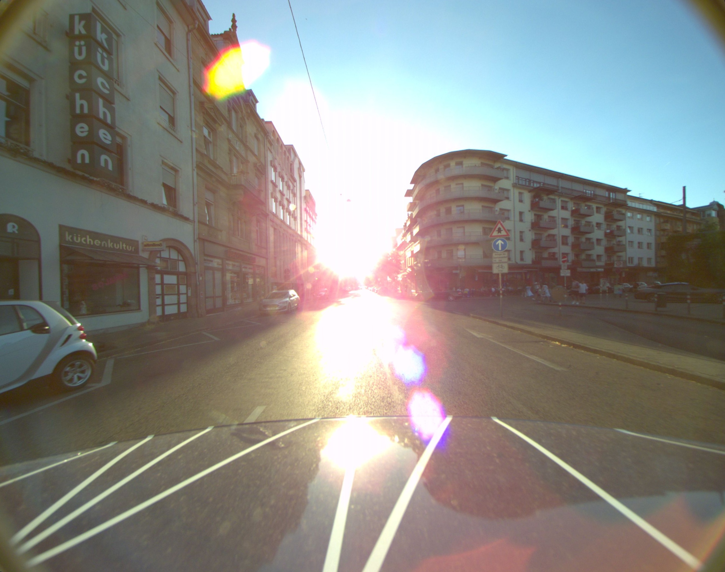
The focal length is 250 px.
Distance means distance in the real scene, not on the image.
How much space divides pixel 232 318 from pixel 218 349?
8261 mm

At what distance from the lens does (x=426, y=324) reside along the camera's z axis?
10759mm

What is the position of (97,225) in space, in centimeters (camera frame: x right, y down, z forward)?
(-923, -219, 882)

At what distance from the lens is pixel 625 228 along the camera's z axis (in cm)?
4792

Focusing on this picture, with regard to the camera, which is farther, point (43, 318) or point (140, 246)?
point (140, 246)

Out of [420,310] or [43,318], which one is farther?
[420,310]

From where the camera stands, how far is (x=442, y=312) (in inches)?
604

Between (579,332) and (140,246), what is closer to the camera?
(579,332)

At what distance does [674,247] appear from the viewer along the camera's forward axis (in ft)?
64.9

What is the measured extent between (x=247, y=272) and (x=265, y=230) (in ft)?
18.4

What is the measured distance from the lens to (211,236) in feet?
51.0

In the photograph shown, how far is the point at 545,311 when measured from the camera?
14944 mm

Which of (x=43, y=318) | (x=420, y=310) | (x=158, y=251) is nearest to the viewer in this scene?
(x=43, y=318)

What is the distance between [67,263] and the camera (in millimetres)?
8396

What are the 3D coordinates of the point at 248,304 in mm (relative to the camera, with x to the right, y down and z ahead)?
(-9089, 1264, 20083)

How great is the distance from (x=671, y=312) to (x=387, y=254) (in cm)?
4123

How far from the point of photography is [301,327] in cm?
1083

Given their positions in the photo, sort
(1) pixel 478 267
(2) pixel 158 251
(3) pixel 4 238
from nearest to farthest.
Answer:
(3) pixel 4 238 < (2) pixel 158 251 < (1) pixel 478 267

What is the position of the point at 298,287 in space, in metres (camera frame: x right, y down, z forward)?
(-9.21, -0.13, 36.01)

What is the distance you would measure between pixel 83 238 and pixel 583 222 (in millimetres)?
57804

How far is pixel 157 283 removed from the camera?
11.6m

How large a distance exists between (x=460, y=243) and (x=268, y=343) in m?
30.0

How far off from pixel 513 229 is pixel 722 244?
18.6 m
